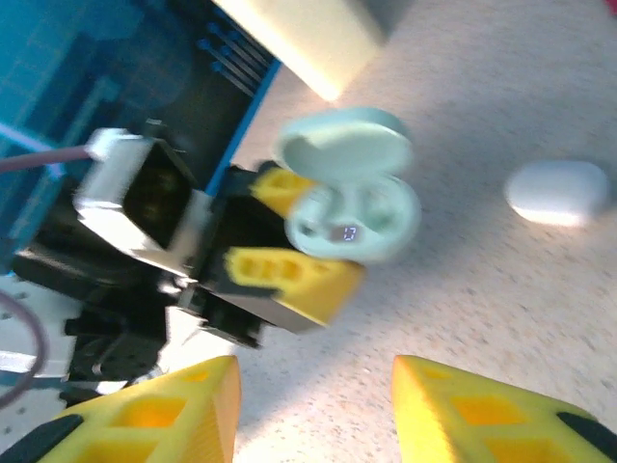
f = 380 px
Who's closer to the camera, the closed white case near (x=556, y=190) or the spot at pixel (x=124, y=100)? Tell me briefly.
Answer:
The closed white case near (x=556, y=190) is closer.
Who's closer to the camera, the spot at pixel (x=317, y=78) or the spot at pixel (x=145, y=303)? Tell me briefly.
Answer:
The spot at pixel (x=145, y=303) is closer.
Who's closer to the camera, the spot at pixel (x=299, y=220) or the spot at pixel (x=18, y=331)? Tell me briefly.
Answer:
The spot at pixel (x=299, y=220) is closer.
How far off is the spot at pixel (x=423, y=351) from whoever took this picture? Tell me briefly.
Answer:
29.1 centimeters.
